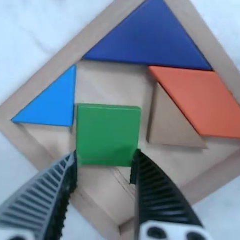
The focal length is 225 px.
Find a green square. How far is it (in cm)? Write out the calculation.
Location: (108, 130)
Endpoints: (76, 135), (138, 137)
Size in pixels = sqrt((138 - 76)^2 + (137 - 135)^2) = 62 px
Physical size ≈ 3.5 cm
Depth = focal length * physical size / size in pixels = 225 * 3.5 / 62 = 12.7 cm
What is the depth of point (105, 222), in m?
0.146
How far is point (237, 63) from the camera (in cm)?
12.4
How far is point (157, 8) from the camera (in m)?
0.112
